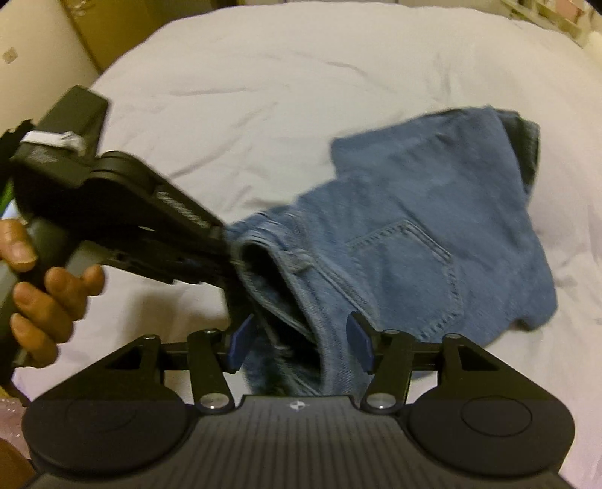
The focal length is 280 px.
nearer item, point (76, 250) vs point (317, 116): Point (76, 250)
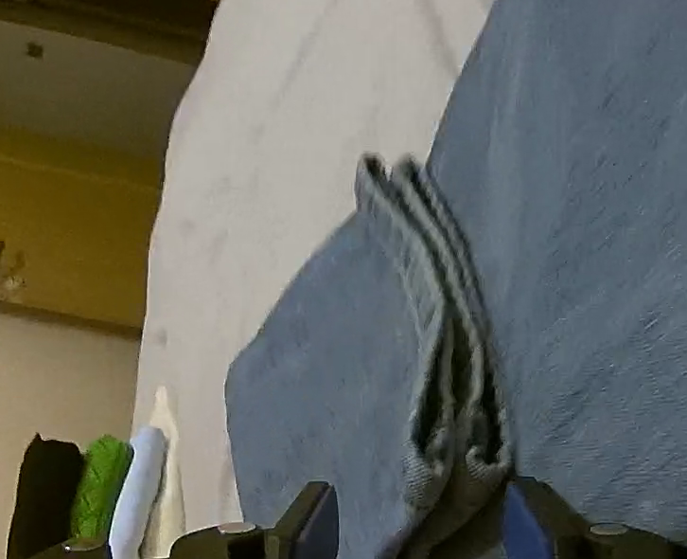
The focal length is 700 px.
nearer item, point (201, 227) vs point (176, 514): Point (176, 514)
